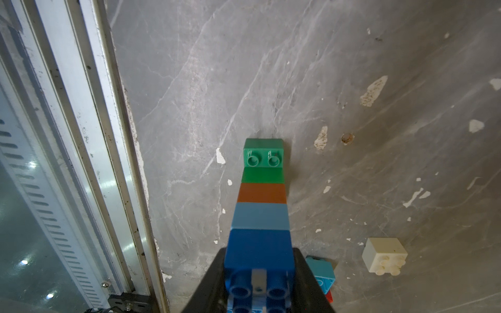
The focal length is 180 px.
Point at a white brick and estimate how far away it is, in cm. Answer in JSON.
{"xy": [385, 256], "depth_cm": 18.3}
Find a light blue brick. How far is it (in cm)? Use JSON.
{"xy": [321, 270], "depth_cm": 19.9}
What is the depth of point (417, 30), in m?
0.105
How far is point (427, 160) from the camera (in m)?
0.144
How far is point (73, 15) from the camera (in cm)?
11.3
